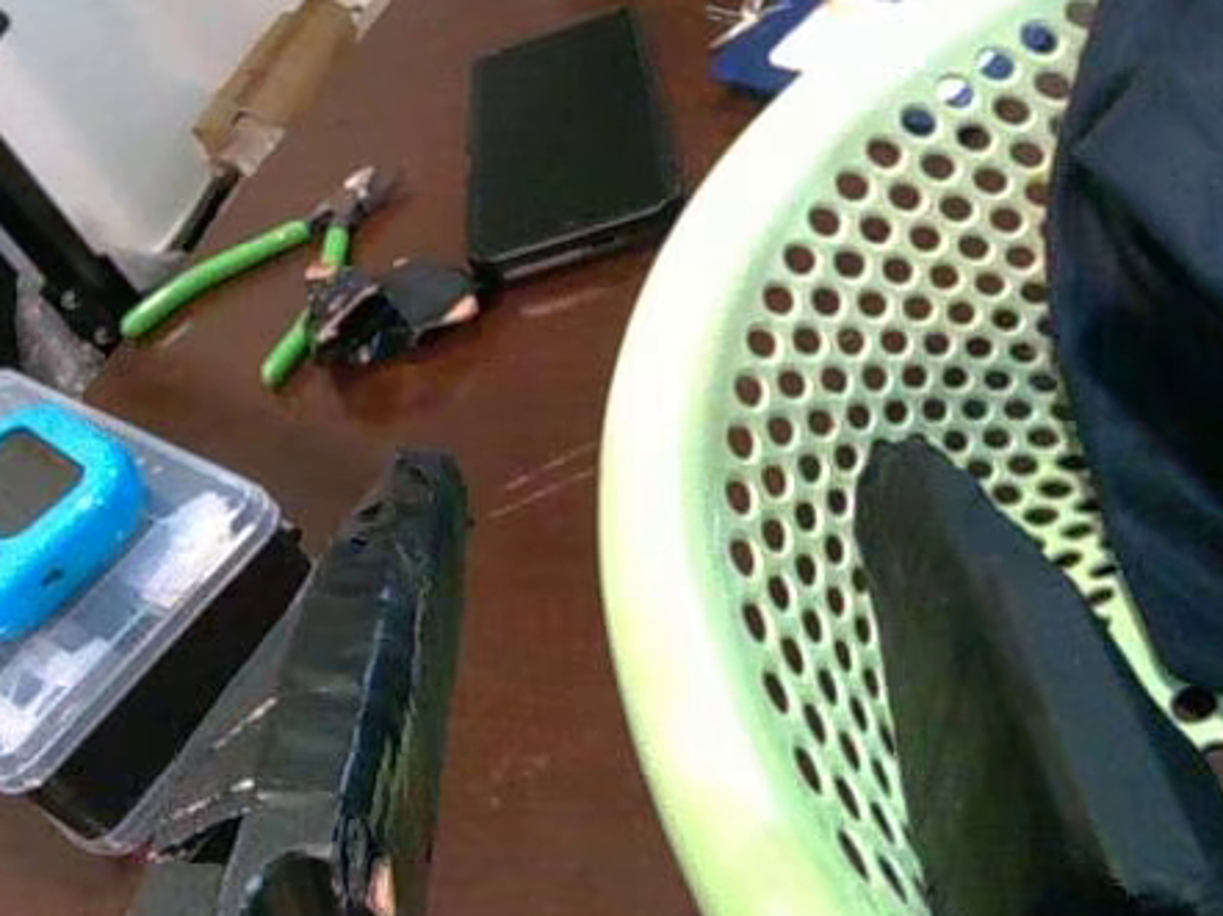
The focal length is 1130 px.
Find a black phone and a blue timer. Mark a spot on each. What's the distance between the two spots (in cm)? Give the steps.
Black phone: pixel (571, 139), depth ≈ 42.0 cm
Blue timer: pixel (6, 502), depth ≈ 27.5 cm
Offset across the image ≈ 18.6 cm
Depth offset = 42.0 - 27.5 = 14.5 cm
Total distance = √(offset across the image² + depth offset²) = √(18.6² + 14.5²) = 23.6 cm
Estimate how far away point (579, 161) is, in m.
0.407
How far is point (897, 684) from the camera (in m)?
0.094
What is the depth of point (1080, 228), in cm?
22.4
